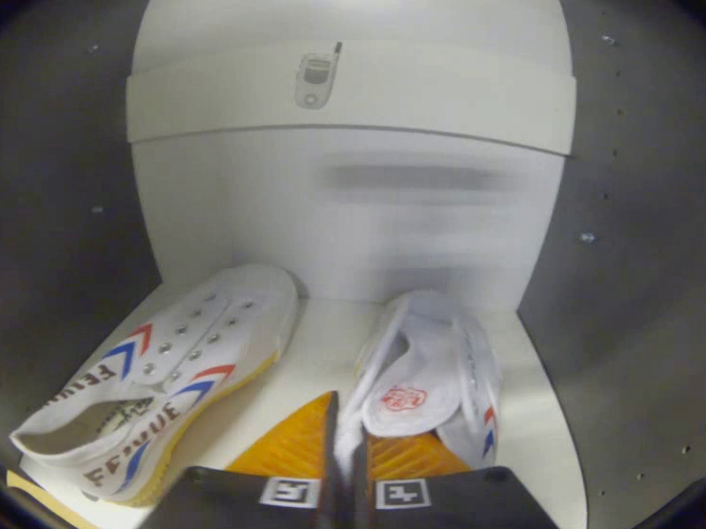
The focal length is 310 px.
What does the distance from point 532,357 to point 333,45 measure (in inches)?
11.28

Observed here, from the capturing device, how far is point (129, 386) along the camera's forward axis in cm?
12.5

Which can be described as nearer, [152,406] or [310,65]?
[152,406]

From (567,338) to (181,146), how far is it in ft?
1.02

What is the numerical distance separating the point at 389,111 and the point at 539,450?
0.25m

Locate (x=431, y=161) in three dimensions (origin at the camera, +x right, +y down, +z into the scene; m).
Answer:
(0.050, -0.077, 0.188)

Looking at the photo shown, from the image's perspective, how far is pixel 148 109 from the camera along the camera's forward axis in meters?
0.18

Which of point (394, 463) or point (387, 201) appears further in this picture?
point (387, 201)

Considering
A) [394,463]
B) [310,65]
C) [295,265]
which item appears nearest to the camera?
[394,463]

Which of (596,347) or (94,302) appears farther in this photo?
(94,302)

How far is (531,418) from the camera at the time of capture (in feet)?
0.49

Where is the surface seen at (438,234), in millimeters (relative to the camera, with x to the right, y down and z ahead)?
(61, -25, 217)

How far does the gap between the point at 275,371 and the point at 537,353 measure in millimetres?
192

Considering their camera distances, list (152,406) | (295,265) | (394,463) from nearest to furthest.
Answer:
(394,463), (152,406), (295,265)

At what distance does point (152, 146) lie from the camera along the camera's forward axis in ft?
0.64

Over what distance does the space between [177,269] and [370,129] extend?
22.1cm

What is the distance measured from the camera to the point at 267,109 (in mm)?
178

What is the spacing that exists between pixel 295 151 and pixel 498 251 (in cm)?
16.8

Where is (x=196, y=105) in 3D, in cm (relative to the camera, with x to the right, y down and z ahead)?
(-11.3, -13.2, 17.6)

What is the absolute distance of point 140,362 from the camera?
0.464 feet

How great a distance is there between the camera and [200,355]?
15.2 centimetres

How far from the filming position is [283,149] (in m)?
0.19

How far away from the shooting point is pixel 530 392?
0.17 meters
